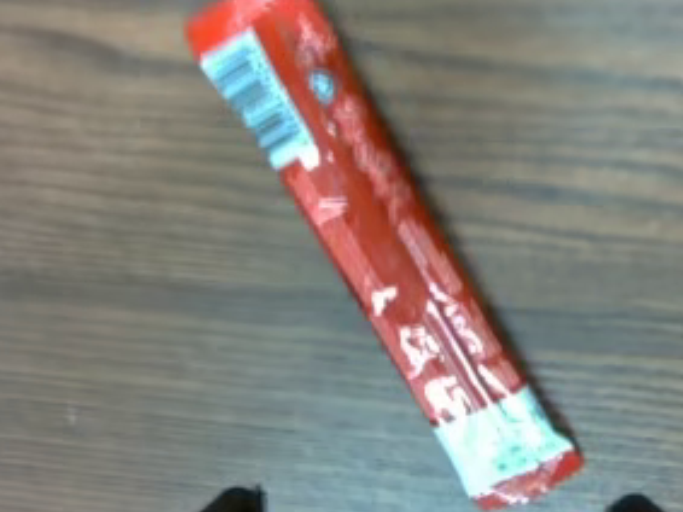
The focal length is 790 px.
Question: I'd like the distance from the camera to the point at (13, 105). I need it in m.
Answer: 0.221 meters.

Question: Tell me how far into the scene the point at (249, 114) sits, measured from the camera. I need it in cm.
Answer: 19.7 centimeters.

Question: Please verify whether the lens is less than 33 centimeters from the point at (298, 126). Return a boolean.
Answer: True

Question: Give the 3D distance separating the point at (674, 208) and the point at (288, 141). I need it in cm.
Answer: 10.1 centimeters.

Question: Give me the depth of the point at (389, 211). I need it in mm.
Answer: 199 millimeters.

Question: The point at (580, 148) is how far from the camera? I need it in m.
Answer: 0.195 meters.

